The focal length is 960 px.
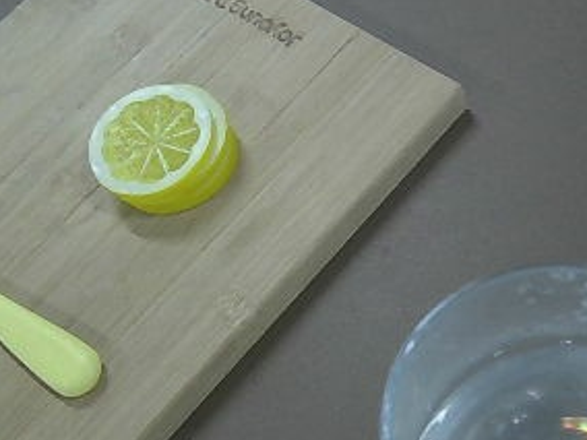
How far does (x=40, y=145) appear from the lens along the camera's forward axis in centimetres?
48.6

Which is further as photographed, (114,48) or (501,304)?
(114,48)

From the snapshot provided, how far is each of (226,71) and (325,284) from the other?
12.3 cm

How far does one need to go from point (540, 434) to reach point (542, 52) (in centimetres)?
29.7

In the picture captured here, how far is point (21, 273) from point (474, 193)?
205mm

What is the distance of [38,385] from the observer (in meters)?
0.416

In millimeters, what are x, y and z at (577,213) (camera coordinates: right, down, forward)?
(121, -3, 401)

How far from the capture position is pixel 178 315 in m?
0.415

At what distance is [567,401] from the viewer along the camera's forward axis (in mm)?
188

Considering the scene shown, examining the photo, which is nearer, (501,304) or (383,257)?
(501,304)

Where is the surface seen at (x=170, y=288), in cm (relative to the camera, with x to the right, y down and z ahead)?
(-5.2, 3.0, 42.2)

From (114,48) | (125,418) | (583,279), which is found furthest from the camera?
(114,48)

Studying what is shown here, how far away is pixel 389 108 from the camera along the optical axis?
0.439 m

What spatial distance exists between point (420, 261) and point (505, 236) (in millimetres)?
38

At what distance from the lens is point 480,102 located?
44.6cm

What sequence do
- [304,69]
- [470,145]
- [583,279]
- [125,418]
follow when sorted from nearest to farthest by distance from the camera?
[583,279]
[125,418]
[470,145]
[304,69]

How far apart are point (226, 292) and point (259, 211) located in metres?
0.040

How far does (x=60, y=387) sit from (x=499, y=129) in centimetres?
22.0

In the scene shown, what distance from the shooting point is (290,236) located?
419mm

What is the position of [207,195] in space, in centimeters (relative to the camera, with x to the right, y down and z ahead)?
(-3.7, -1.1, 43.9)

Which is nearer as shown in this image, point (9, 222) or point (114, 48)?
point (9, 222)

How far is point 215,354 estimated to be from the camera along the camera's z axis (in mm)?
401

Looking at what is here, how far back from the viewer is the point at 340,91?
45.1cm
